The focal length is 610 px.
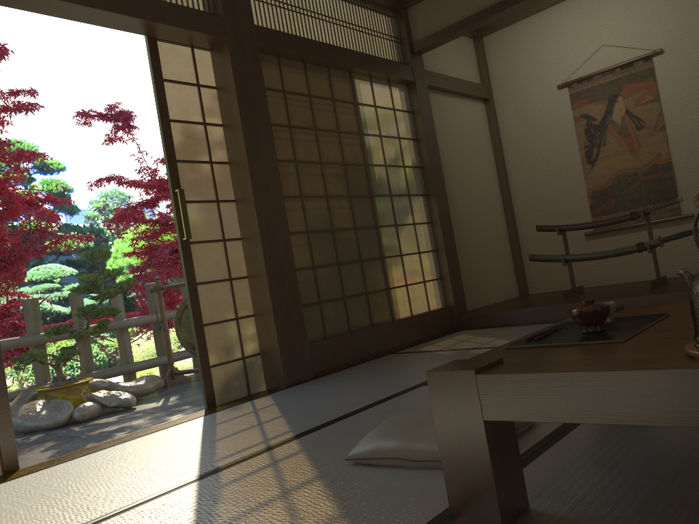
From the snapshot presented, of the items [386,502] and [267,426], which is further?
[267,426]

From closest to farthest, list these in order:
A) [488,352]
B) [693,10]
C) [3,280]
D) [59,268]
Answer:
[488,352]
[693,10]
[3,280]
[59,268]

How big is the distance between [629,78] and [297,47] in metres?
3.15

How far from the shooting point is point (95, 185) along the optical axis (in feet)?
24.5

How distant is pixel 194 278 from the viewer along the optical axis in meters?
3.60

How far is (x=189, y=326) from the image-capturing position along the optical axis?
568cm

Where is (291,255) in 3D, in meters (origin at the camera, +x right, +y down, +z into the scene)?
(-0.38, -0.04, 3.94)

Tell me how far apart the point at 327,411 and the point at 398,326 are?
1.96m

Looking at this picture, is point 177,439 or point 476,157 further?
point 476,157

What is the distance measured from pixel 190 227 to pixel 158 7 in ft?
4.18

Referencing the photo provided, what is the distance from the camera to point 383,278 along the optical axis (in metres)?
4.75

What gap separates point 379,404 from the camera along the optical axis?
2.79 metres

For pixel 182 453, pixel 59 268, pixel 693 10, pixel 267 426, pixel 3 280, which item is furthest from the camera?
pixel 59 268

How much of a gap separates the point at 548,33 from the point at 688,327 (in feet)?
17.2

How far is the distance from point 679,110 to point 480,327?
2.57m

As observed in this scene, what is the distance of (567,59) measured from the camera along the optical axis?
19.2ft

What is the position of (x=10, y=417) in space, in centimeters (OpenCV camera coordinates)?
(-155, 71, 277)

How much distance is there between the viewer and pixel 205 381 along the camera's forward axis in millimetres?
3548

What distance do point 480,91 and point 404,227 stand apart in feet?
6.81

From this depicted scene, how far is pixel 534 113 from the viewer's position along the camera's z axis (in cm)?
612

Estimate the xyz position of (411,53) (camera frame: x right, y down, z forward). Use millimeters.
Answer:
(553, -1846, 5359)

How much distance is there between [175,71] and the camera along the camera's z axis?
3734mm

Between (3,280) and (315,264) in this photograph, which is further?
(3,280)
